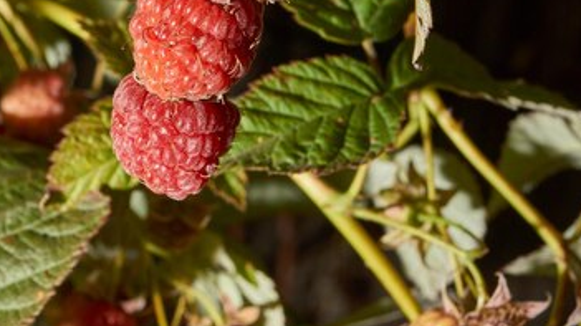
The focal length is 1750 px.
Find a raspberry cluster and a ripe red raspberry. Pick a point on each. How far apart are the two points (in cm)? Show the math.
Raspberry cluster: at (182, 80), depth ≈ 25.5 cm
Ripe red raspberry: at (192, 37), depth ≈ 24.5 cm
Offset across the image ≈ 0.6 cm
Depth offset = 25.5 − 24.5 = 1.0 cm
Distance = √(offset across the image² + depth offset²) = √(0.6² + 1.0²) = 1.2 cm
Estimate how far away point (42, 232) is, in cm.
32.1
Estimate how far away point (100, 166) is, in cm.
31.2
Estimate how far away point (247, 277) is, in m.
0.364
